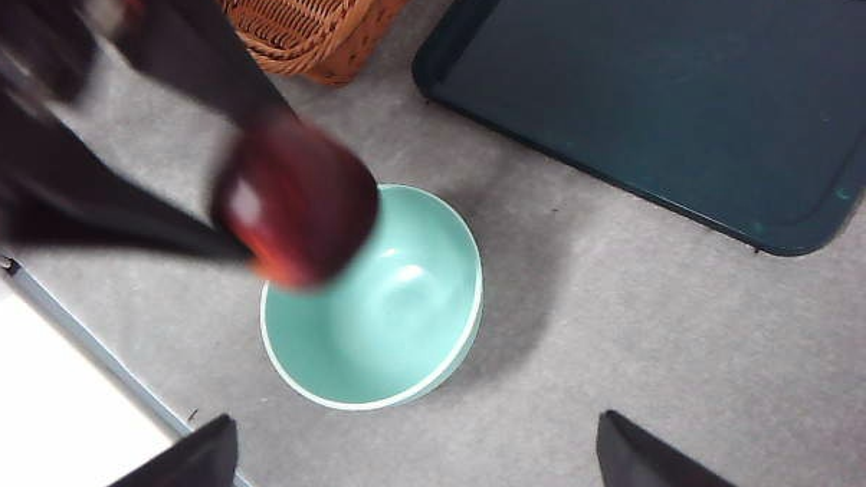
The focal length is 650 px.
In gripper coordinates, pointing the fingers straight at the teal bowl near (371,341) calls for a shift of 2.6 centimeters left and 9.5 centimeters down.
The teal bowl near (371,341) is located 24.8 centimeters from the end effector's fingertips.
